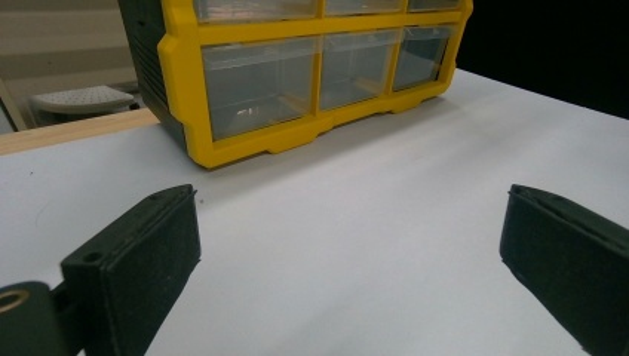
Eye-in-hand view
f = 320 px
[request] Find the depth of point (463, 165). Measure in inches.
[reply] 13 in
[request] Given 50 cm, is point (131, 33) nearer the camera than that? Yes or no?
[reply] Yes
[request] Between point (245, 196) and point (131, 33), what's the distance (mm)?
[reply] 202 mm
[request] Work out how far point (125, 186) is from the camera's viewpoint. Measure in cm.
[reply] 27 cm
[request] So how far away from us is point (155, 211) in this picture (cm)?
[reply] 8 cm
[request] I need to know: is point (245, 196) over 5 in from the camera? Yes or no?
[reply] Yes
